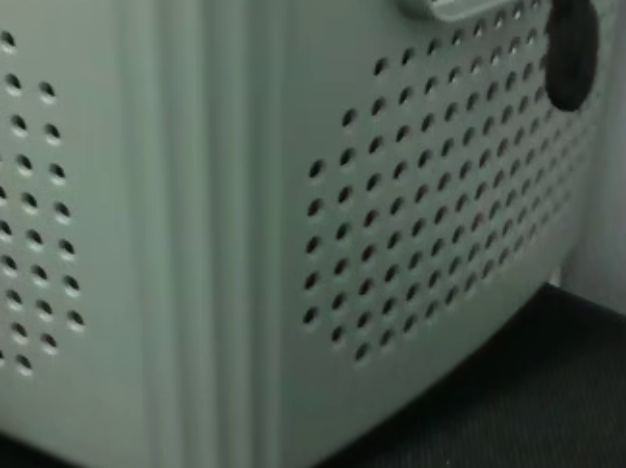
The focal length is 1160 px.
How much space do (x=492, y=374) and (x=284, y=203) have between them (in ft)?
0.439

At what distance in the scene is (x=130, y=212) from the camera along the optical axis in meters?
0.269

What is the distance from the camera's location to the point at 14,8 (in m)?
0.257

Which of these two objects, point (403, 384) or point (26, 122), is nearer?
point (26, 122)

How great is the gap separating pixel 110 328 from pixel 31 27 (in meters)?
0.077

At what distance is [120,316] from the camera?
285mm

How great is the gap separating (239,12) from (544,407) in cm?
17.8

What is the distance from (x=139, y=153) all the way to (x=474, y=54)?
0.104 meters

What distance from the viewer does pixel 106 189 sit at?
0.879 feet

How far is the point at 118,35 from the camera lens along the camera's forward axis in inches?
9.71

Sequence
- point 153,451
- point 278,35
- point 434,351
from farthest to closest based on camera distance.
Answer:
point 434,351
point 153,451
point 278,35

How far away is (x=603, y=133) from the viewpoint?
450mm

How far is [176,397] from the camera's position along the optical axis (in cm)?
29.2

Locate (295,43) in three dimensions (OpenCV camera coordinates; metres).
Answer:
(-0.004, -0.042, 0.254)

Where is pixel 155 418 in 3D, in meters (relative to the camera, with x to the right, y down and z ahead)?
(-0.040, 0.047, 0.297)

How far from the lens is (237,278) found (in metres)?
0.275

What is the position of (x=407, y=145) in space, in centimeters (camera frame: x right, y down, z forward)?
(2.5, -2.3, 30.3)

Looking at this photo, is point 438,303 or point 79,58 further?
point 438,303

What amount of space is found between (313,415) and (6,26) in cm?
12.9

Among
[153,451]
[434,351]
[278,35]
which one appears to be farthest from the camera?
[434,351]

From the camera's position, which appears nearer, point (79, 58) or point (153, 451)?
point (79, 58)

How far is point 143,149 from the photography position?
25.9 centimetres

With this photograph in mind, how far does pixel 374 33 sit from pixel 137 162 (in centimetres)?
6.4
